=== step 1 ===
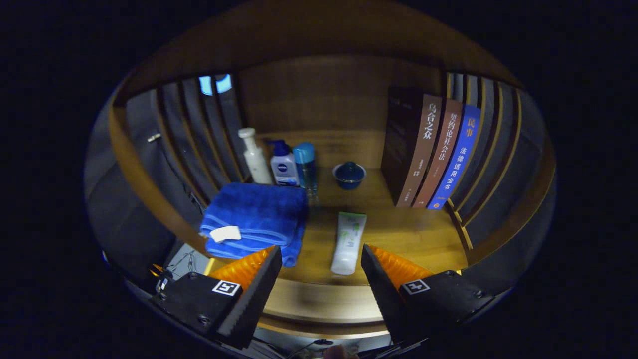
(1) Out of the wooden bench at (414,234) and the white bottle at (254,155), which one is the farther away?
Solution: the white bottle
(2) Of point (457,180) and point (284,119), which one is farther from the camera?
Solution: point (284,119)
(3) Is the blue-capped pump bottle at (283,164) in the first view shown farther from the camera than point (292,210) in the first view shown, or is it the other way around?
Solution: the blue-capped pump bottle at (283,164) in the first view shown
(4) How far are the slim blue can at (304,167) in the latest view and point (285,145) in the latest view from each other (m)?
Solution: 0.073 metres
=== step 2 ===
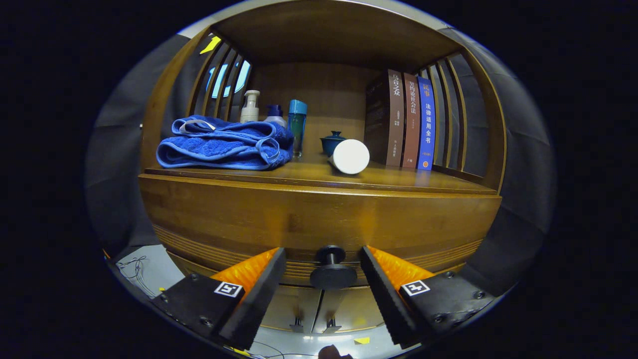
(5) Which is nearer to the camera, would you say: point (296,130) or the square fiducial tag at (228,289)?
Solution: the square fiducial tag at (228,289)
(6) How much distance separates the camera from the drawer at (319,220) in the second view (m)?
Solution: 0.127 metres
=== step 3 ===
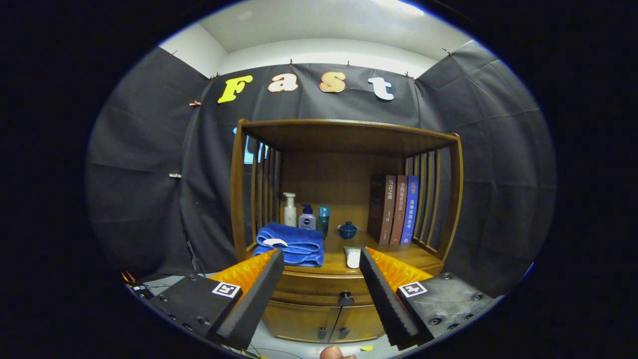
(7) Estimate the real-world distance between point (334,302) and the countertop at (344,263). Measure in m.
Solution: 0.128 metres
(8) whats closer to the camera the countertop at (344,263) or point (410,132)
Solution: point (410,132)
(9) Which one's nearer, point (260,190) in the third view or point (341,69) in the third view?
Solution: point (260,190) in the third view
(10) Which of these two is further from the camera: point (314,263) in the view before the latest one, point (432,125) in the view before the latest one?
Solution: point (432,125) in the view before the latest one
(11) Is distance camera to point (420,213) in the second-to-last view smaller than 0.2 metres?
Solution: yes
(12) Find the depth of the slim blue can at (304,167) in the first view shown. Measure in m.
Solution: 0.309 metres
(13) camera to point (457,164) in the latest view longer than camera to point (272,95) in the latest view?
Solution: no
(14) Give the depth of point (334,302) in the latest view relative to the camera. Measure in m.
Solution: 0.309 metres
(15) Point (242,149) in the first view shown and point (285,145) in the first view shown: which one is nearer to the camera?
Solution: point (285,145) in the first view shown
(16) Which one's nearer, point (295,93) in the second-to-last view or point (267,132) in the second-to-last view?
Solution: point (267,132) in the second-to-last view
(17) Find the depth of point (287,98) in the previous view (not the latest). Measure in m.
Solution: 0.410 metres
